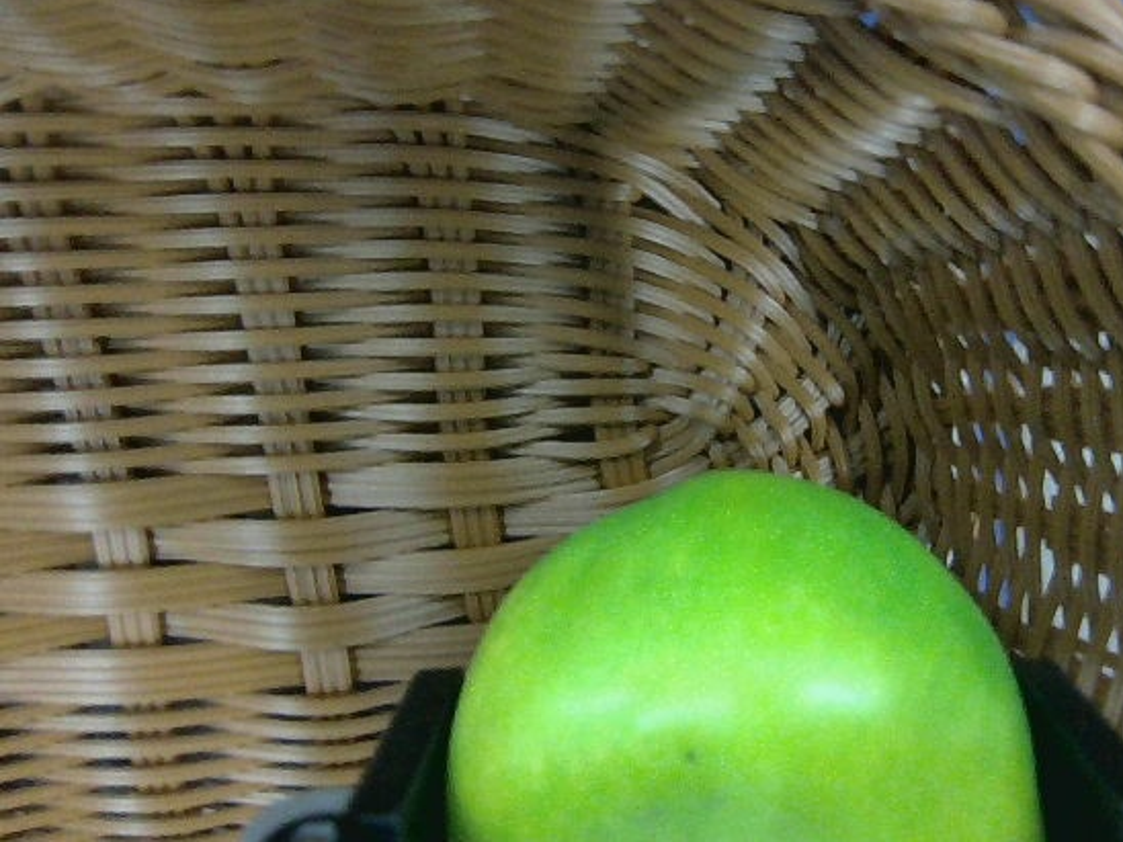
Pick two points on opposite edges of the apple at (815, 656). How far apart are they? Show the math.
Real size ≈ 7.4 cm
Opposite edges: (476, 656), (1005, 656)
Size in the image = 1005 − 476 = 529 px
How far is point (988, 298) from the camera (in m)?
0.162
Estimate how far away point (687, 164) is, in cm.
17.4
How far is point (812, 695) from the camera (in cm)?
11.6
